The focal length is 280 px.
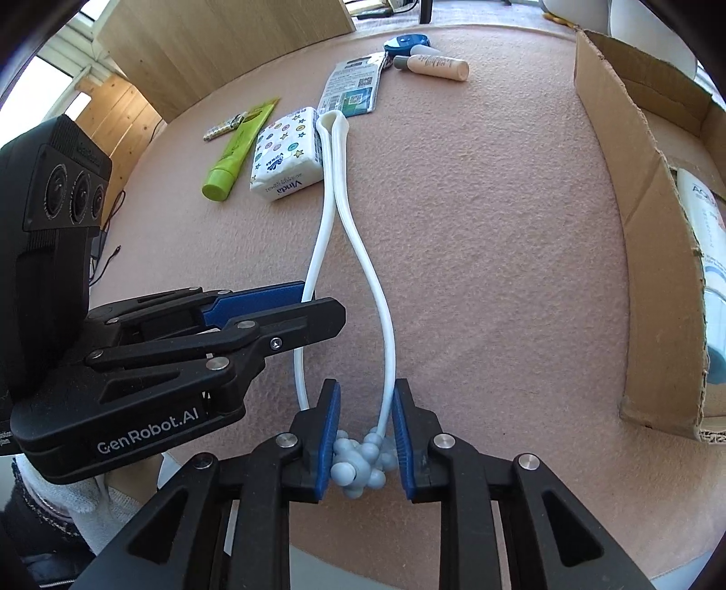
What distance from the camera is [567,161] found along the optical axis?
12.1cm

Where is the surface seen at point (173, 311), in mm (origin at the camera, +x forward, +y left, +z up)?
(113, 93, 2)

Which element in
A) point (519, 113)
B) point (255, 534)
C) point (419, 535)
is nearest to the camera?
point (255, 534)

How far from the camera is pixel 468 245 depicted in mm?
136

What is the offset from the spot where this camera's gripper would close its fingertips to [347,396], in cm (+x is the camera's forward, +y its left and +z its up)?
(1.3, 1.0, -0.6)

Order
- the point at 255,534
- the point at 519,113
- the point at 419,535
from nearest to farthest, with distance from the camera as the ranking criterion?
the point at 255,534 < the point at 419,535 < the point at 519,113

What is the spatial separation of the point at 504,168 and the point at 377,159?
0.276 ft

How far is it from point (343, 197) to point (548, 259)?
11.5 centimetres

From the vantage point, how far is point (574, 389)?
0.101 m

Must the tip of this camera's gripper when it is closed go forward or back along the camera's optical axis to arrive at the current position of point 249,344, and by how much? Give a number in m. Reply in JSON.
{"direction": "back", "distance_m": 0.037}

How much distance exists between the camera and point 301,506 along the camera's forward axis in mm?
137

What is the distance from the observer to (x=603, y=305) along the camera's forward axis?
0.102 m

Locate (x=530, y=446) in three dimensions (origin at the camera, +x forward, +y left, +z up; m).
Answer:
(0.104, -0.078, -0.062)

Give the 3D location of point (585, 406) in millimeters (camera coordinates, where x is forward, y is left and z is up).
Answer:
(97, -105, -44)

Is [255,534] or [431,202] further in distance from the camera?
[431,202]

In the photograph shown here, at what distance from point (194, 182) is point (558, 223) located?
0.367 metres

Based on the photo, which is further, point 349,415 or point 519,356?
point 349,415

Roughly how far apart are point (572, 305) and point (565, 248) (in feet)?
0.100

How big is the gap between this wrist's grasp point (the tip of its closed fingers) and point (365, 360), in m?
0.019

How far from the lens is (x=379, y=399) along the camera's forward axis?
13.6cm

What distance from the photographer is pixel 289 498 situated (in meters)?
0.064

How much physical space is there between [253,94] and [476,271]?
401mm

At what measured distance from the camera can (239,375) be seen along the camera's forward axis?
0.257ft

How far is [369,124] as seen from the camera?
0.599 feet

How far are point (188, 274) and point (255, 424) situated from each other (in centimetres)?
15.8

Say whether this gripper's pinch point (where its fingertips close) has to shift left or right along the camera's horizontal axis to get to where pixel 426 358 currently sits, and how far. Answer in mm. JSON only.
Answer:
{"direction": "right", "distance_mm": 29}
